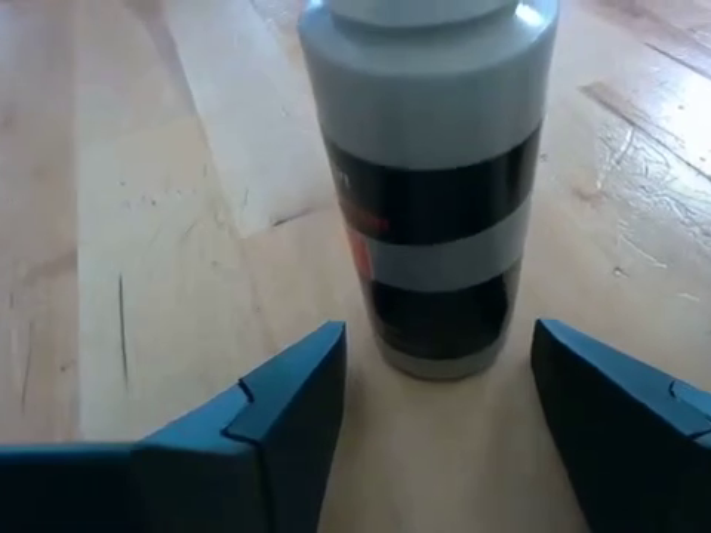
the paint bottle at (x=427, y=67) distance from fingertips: 6.9 cm.
